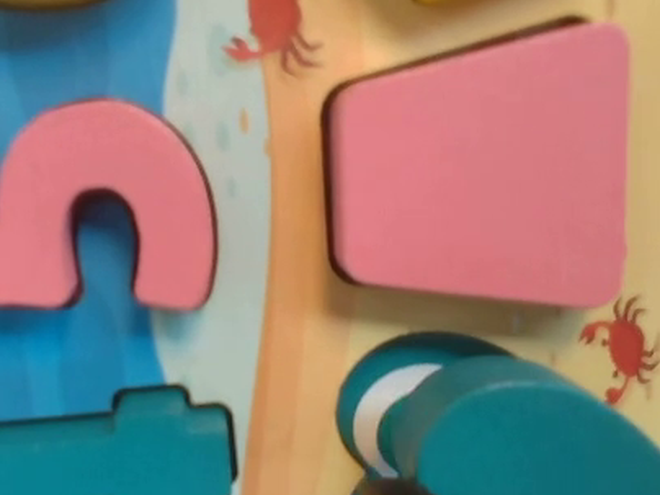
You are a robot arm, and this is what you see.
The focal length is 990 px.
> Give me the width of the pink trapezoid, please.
3.4 centimeters
